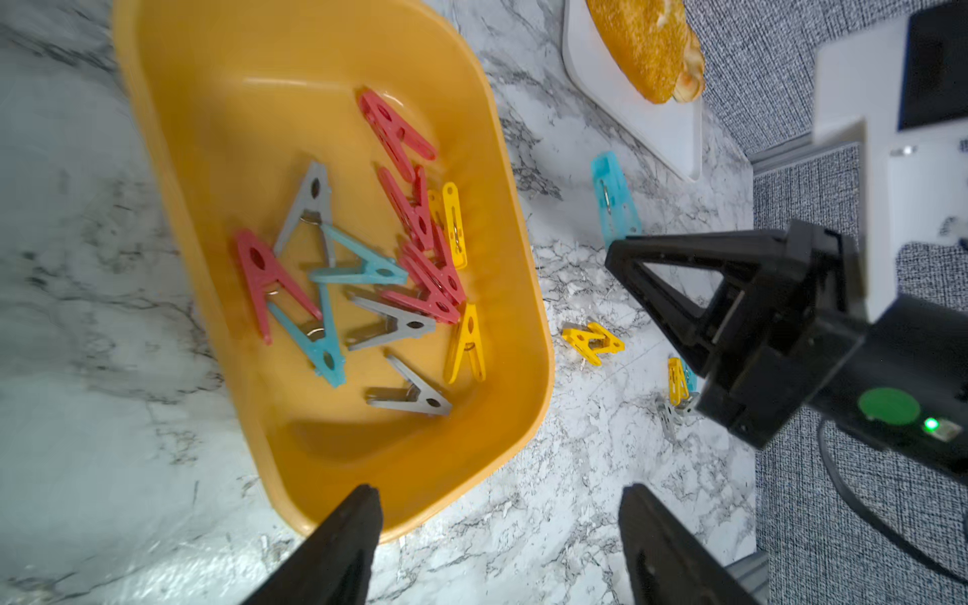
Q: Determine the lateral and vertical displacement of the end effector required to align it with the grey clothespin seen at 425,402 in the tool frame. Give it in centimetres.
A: To line the gripper up with the grey clothespin seen at 425,402 in its own frame, it should move 4.3 cm left and 6.2 cm down.
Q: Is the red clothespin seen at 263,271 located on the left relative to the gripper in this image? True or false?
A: True.
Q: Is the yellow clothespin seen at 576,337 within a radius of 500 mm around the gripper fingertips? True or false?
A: True.
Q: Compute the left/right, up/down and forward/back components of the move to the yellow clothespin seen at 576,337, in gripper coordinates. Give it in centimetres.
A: The TCP reaches the yellow clothespin seen at 576,337 after a tool-frame translation of 7.9 cm right, 7.7 cm down and 20.7 cm forward.
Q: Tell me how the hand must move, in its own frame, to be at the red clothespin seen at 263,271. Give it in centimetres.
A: The fingertips will meet the red clothespin seen at 263,271 after a gripper-frame move of 11.5 cm left, 2.6 cm up and 9.8 cm forward.
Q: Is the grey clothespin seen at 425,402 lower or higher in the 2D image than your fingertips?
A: In the 2D image, the grey clothespin seen at 425,402 appears higher than the fingertips.
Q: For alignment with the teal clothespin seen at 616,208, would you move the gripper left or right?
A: With respect to the fingers, the teal clothespin seen at 616,208 is located on the right.
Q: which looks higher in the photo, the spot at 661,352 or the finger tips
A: The spot at 661,352 is higher in the photo.
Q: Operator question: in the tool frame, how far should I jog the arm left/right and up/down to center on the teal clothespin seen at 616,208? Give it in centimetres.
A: The in-plane displacement from the gripper axis to the teal clothespin seen at 616,208 amounts to 7.0 cm right and 4.9 cm up.
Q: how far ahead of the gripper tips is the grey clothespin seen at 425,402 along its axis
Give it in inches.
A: Counting only the direction the gripper points, the grey clothespin seen at 425,402 is ahead of the jaw tips by 4.2 in.
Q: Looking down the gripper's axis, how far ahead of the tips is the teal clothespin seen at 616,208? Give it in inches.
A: Along where the gripper points, the separation between its tips and the teal clothespin seen at 616,208 is 5.1 in.
